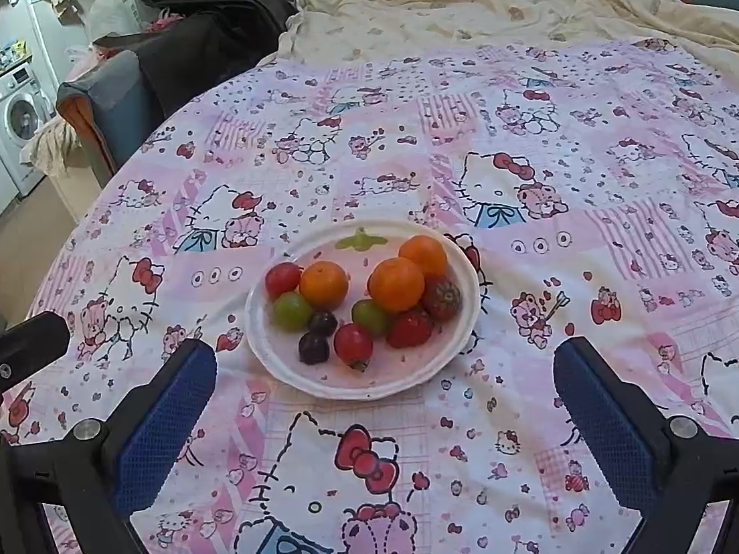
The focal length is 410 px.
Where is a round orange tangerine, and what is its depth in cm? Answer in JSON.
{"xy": [395, 285], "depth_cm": 31.1}
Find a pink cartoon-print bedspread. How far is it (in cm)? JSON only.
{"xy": [626, 203], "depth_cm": 37.4}
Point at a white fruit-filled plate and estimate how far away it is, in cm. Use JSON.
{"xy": [369, 242], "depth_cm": 41.0}
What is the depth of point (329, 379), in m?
0.30
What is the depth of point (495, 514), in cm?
19.4
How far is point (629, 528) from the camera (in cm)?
15.8
